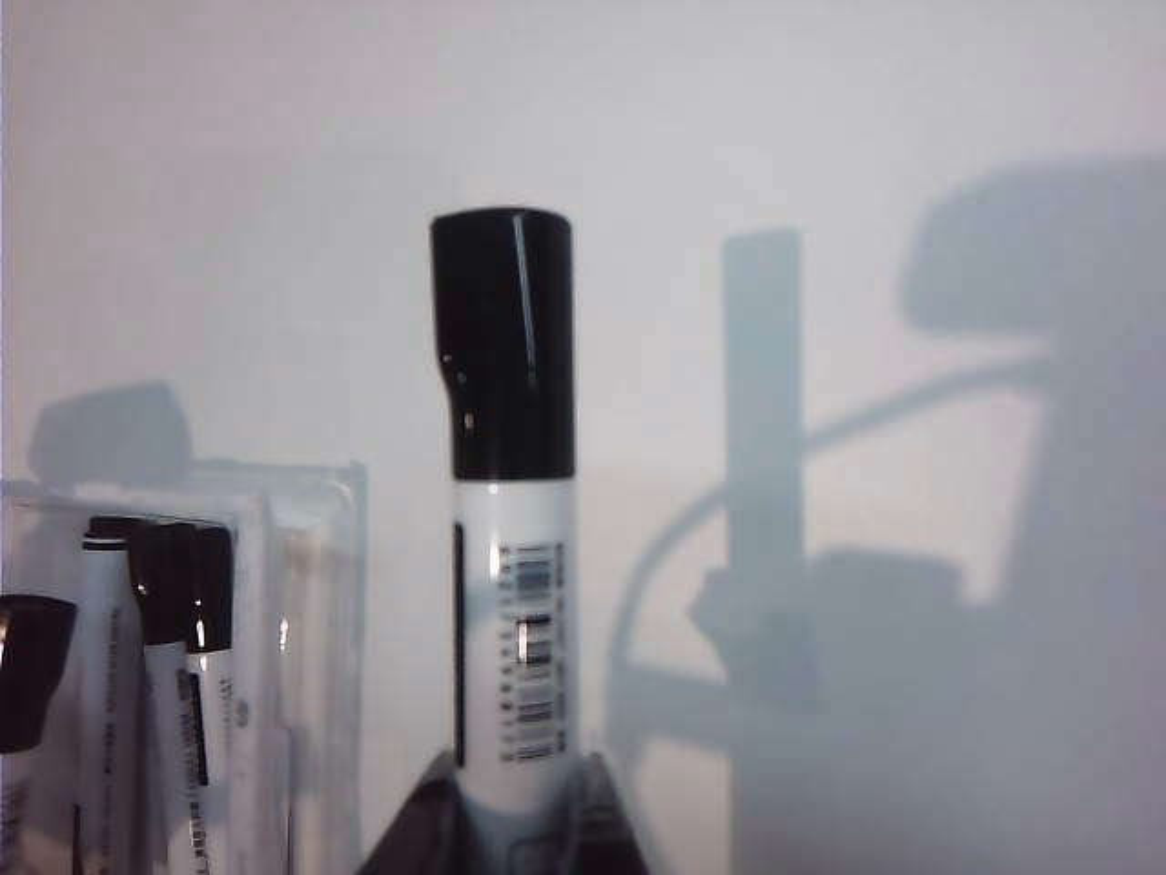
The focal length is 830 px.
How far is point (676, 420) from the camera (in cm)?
17.6
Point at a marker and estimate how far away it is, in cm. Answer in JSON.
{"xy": [503, 256], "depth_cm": 8.7}
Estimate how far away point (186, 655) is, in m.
0.21
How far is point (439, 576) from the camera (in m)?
0.20
